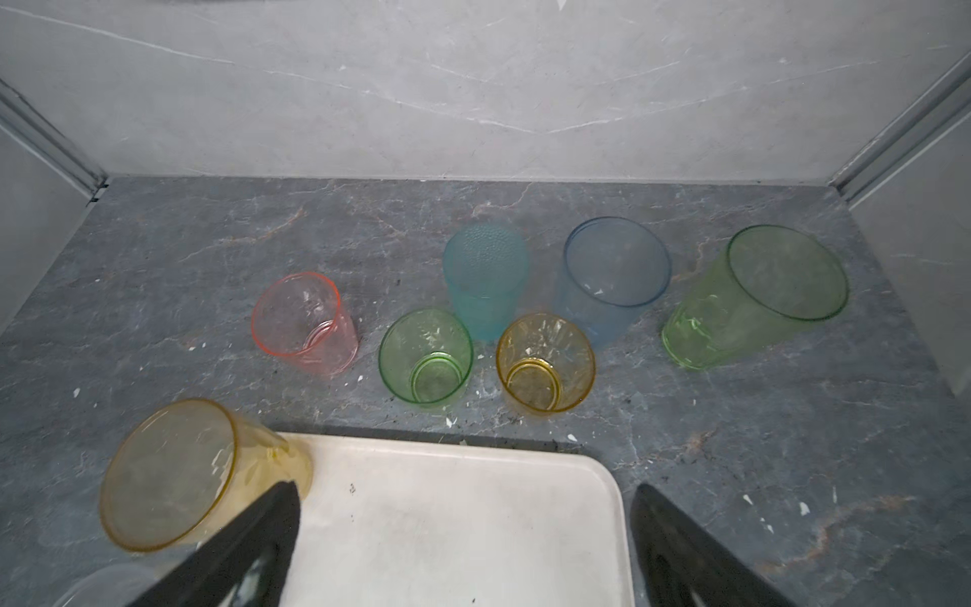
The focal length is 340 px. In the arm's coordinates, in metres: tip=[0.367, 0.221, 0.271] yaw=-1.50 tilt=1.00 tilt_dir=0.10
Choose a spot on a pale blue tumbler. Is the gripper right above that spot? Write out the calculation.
Pale blue tumbler: at (591, 296)
Going straight down, the gripper lands at: (482, 513)
Offset right in the picture: about 0.086 m
Offset up in the picture: about 0.131 m
Picture right, in the arm's axes = (cos(yaw), sin(yaw)) = (cos(-1.50), sin(-1.50)) = (0.071, -0.997)
Picture up, in the arm's axes = (-sin(yaw), cos(yaw)) = (0.997, 0.071)
Move = offset right * picture right + offset up * picture up = 0.086 * (0.071, -0.997) + 0.131 * (0.997, 0.071) = (0.137, -0.076) m
Goal = tip + move = (0.367, 0.221) + (0.137, -0.076) = (0.504, 0.145) m
Length of the move = sqrt(0.137^2 + (-0.076)^2) = 0.157 m
Lined up (within 0.02 m)? 0.157 >= 0.02, so no
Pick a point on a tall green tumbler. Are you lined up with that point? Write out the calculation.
Tall green tumbler: at (787, 262)
Going straight down, the gripper lands at: (482, 513)
Offset right in the picture: about 0.259 m
Offset up in the picture: about 0.170 m
Picture right, in the arm's axes = (cos(yaw), sin(yaw)) = (cos(-1.50), sin(-1.50)) = (0.071, -0.997)
Picture up, in the arm's axes = (-sin(yaw), cos(yaw)) = (0.997, 0.071)
Move = offset right * picture right + offset up * picture up = 0.259 * (0.071, -0.997) + 0.170 * (0.997, 0.071) = (0.188, -0.246) m
Goal = tip + move = (0.367, 0.221) + (0.188, -0.246) = (0.555, -0.025) m
Length of the move = sqrt(0.188^2 + (-0.246)^2) = 0.310 m
Lined up (within 0.02 m)? 0.310 >= 0.02, so no
